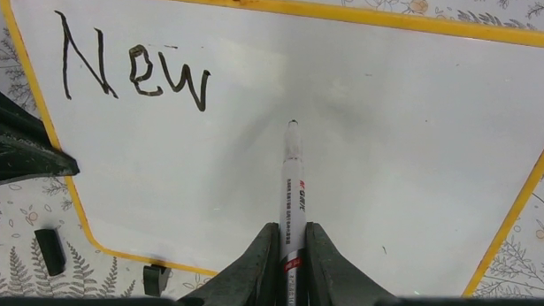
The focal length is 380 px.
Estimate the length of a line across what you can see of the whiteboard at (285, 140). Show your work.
Real size ≈ 29.3 cm
Endpoints: (41, 112), (542, 171)
Apparent size = √((542 − 41)² + (171 − 112)²) = 504 px
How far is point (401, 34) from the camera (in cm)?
17.6
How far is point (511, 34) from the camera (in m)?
0.17
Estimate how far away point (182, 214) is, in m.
0.28
